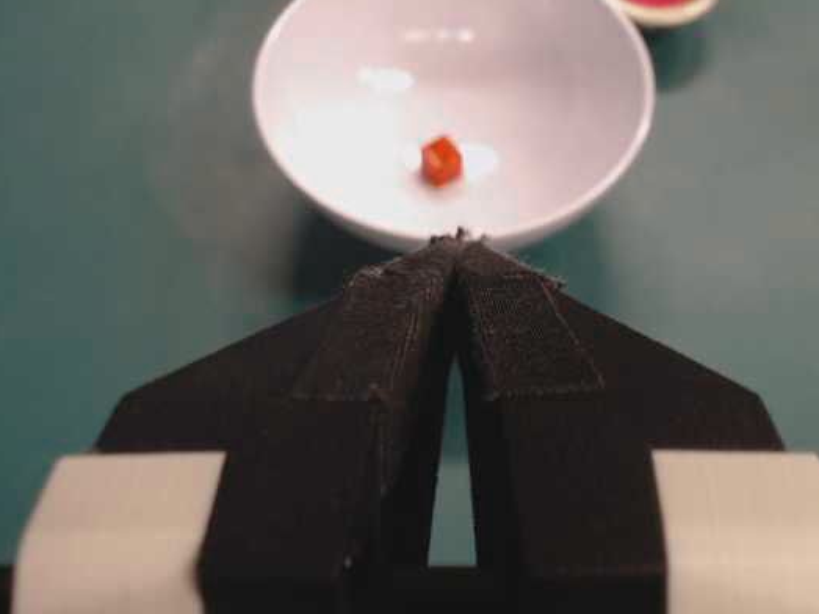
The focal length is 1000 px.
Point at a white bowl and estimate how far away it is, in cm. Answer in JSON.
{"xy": [479, 43], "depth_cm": 32.4}
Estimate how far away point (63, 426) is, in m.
0.272
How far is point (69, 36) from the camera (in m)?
0.354
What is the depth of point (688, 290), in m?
0.297
